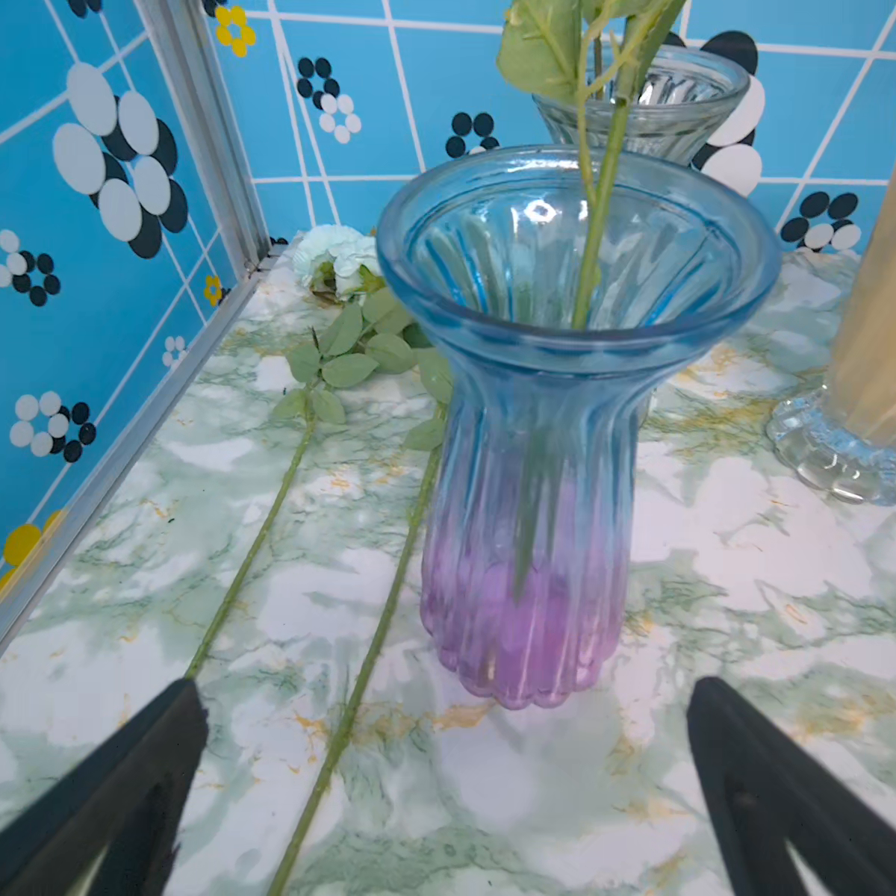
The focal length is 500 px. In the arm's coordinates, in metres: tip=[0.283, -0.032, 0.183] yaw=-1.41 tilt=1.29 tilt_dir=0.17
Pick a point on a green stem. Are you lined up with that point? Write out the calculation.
Green stem: pixel (334, 748)
Going straight down, the gripper lands at: (447, 865)
Offset right in the image ≈ -0.055 m
Offset up in the image ≈ 0.042 m
Image right, in the arm's axes = (cos(yaw), sin(yaw)) = (cos(-1.41), sin(-1.41)) = (0.160, -0.987)
Image up, in the arm's axes = (-sin(yaw), cos(yaw)) = (0.987, 0.160)
Move = offset right × image right + offset up × image up = -0.055 × (0.160, -0.987) + 0.042 × (0.987, 0.160) = (0.033, 0.061) m
Target = tip + move = (0.283, -0.032) + (0.033, 0.061) = (0.316, 0.029) m
Distance to move = √(0.033² + 0.061²) = 0.069 m
Lined up (within 0.02 m)? 0.069 ≥ 0.02, so no
